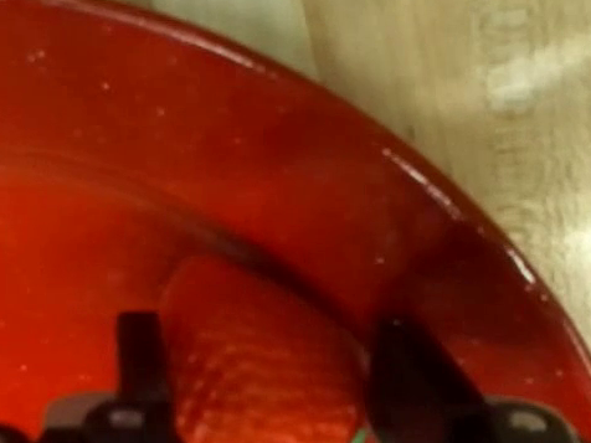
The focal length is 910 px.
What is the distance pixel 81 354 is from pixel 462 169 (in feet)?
0.307

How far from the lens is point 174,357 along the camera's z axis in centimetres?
16.3

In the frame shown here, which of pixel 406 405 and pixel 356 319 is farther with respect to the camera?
pixel 356 319

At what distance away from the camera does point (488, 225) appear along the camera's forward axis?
161mm

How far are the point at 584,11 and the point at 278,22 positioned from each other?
0.050 meters

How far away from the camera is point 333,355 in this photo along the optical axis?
0.171m

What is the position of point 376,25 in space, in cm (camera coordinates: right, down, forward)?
(1.4, -3.5, 17.1)

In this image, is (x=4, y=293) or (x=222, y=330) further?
(x=4, y=293)

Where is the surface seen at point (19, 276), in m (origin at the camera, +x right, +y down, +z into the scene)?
(-0.062, 0.012, 0.200)

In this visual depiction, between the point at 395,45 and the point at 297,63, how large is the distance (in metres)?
0.018

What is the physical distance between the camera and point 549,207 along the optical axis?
0.183 metres

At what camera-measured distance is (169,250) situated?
190 millimetres

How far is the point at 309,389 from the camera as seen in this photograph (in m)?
0.164

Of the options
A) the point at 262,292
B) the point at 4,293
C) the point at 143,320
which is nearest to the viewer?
the point at 143,320

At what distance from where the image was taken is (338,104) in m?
0.153

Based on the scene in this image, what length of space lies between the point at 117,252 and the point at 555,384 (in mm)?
88

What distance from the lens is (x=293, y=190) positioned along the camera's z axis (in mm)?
166

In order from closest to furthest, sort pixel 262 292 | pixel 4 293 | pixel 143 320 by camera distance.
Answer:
pixel 143 320, pixel 262 292, pixel 4 293

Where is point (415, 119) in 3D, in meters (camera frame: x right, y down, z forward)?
(0.021, -0.019, 0.178)

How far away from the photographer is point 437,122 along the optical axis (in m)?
0.178

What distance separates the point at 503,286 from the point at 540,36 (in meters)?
0.043

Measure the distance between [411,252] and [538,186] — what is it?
0.099ft

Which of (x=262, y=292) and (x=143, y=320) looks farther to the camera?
(x=262, y=292)
